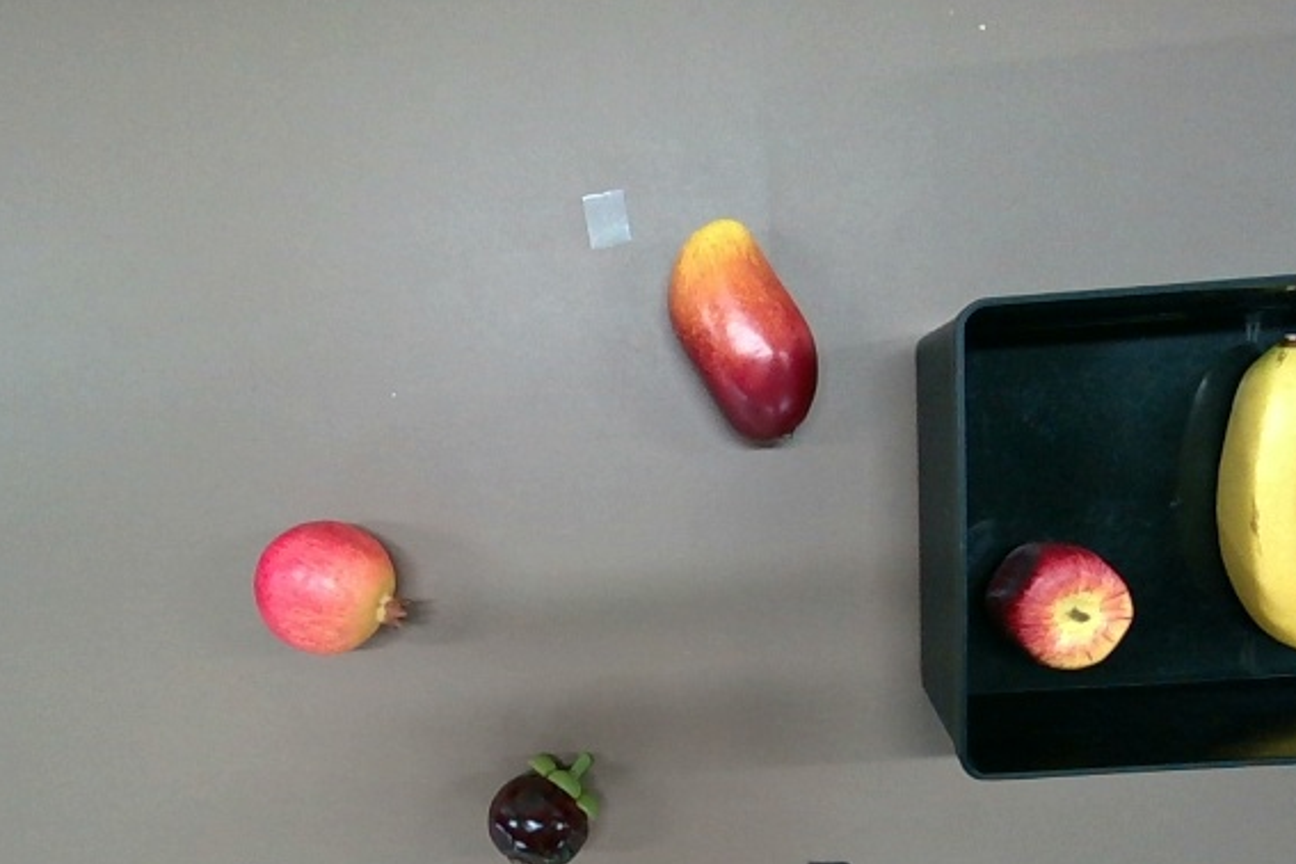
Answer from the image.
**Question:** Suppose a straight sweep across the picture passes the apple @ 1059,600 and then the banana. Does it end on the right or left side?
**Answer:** Right.

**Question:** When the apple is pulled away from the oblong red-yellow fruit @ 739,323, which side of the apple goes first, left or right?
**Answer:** Right.

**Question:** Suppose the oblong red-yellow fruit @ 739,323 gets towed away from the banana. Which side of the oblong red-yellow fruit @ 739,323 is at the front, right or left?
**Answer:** Left.

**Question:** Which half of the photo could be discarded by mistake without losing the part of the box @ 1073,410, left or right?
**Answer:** Left.

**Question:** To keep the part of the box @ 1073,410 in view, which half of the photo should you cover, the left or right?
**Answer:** Left.

